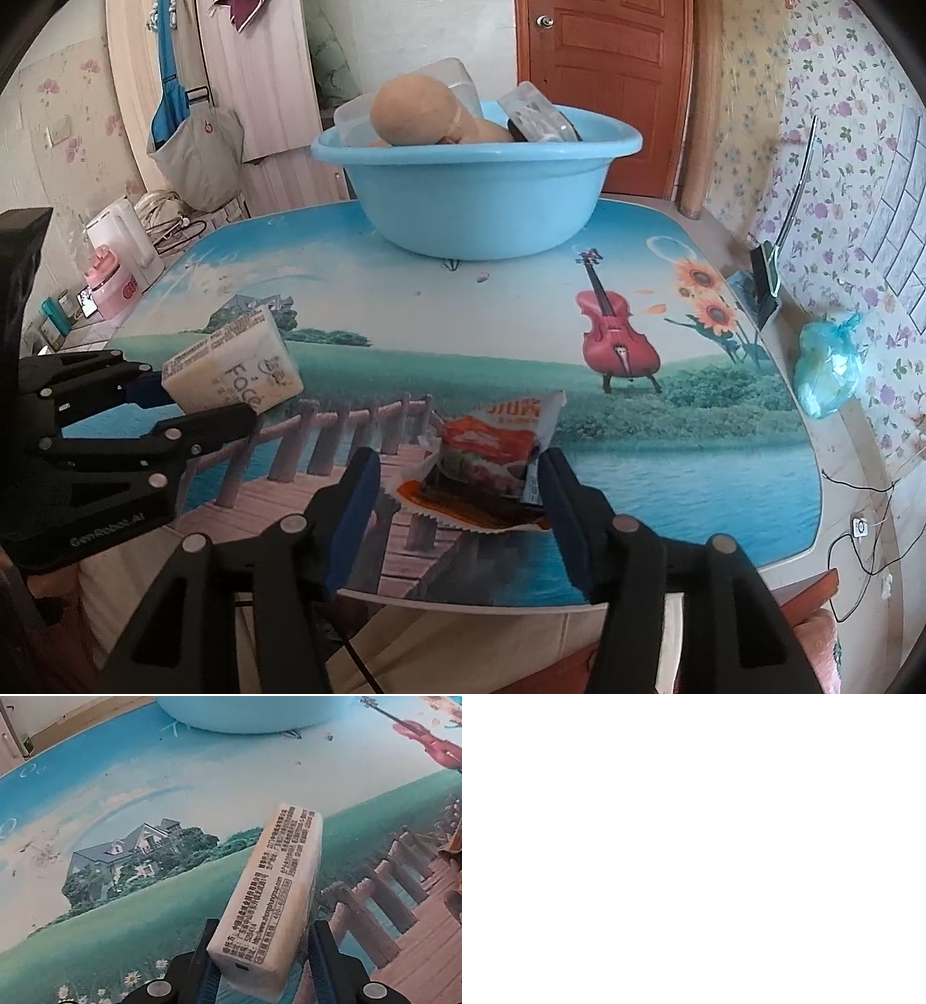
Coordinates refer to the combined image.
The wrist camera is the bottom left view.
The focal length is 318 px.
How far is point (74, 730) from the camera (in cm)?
131.3
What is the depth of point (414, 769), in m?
0.21
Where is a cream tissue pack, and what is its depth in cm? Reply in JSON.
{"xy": [272, 899], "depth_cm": 9.1}
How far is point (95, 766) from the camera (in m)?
0.23
